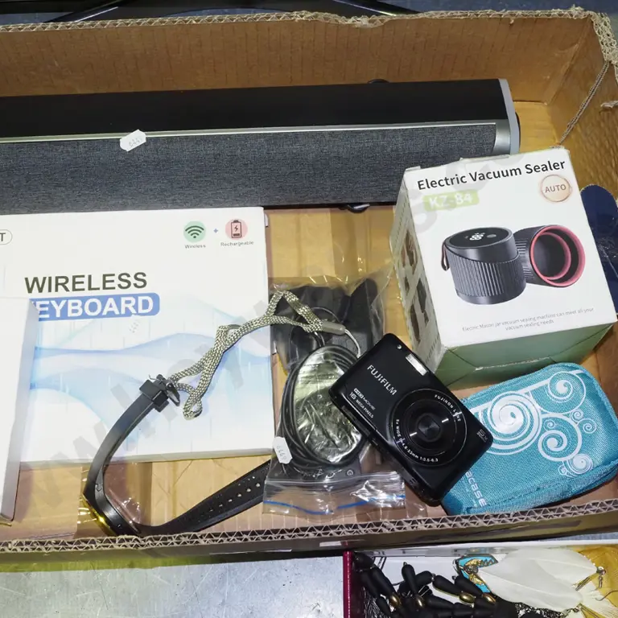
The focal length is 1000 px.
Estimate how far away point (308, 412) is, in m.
0.665
